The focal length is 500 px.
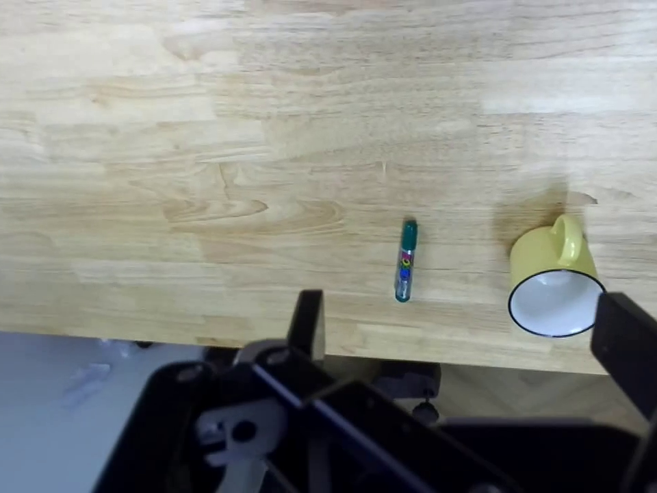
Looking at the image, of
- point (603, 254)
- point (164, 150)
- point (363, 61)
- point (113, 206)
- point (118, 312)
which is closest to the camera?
point (363, 61)

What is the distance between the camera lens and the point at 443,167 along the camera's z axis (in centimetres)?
52.8

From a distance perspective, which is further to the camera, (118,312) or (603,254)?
(118,312)

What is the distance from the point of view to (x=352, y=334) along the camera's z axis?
2.375 feet

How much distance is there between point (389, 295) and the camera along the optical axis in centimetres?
65.9

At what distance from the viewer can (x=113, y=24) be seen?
525 mm

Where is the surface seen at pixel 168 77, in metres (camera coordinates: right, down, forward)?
(-0.167, -0.178, 0.545)

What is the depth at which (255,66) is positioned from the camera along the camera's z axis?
1.685ft

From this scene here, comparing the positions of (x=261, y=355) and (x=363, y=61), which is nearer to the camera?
(x=261, y=355)

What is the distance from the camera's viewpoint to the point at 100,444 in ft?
4.958

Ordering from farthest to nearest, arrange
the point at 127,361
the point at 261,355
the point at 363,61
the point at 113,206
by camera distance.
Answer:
the point at 127,361
the point at 113,206
the point at 363,61
the point at 261,355

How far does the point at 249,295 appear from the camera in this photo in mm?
724

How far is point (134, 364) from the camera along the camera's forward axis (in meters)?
1.749

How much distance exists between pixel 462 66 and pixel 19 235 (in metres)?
0.658

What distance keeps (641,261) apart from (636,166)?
124mm

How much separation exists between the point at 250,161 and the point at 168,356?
134.1 centimetres

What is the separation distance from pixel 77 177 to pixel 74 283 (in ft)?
0.692

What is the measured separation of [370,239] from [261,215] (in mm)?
139

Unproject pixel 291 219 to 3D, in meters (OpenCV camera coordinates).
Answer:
(-0.045, -0.033, 0.620)

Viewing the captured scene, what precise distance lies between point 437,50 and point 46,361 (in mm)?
1829

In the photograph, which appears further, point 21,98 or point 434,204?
point 21,98

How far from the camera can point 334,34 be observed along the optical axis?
47.5cm

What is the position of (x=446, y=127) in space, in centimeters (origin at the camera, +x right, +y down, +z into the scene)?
(12.0, -12.0, 50.1)
